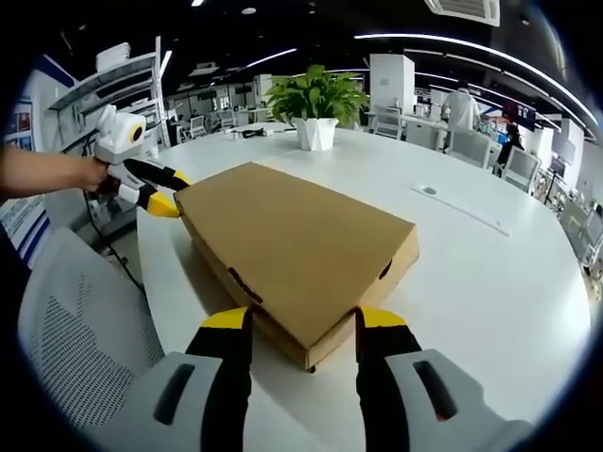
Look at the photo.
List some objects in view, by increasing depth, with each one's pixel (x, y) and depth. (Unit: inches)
1. green potted plant: [317, 101], 22.1 in
2. white plant pot: [313, 134], 26.4 in
3. black cable: [247, 134], 40.7 in
4. gray mesh chair: [388, 121], 107.8 in
5. gray mesh chair: [197, 127], 170.1 in
6. gray mesh chair: [228, 119], 190.5 in

